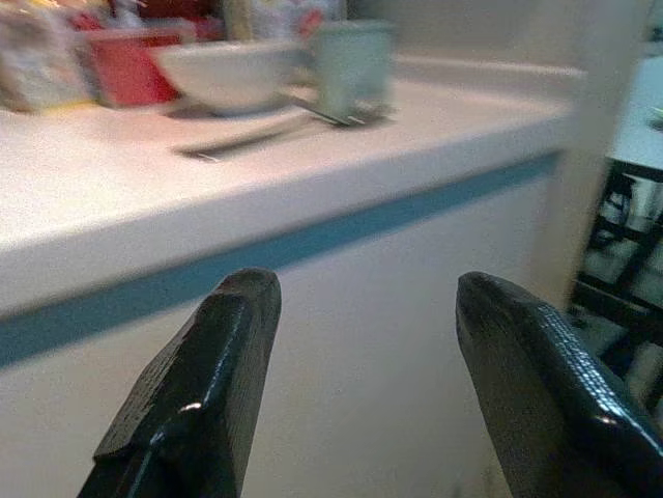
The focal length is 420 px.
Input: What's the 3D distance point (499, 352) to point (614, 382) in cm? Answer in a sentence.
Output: It comes to 2.0cm.
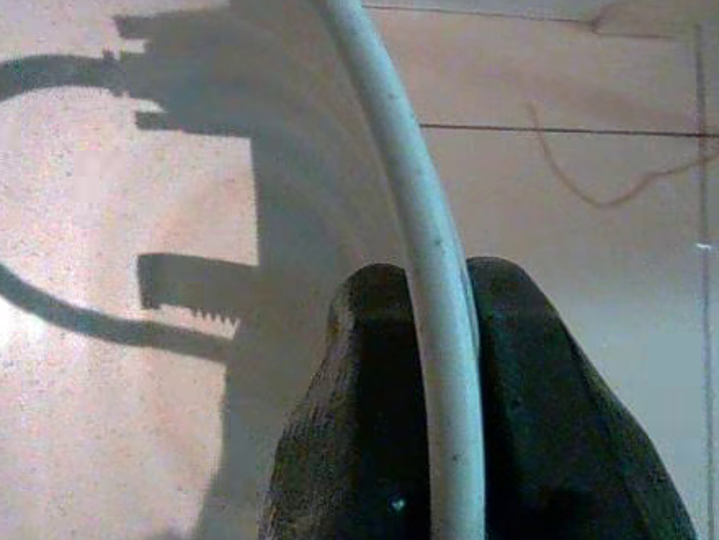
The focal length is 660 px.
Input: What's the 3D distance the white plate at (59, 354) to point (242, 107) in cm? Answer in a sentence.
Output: It comes to 6.8cm.
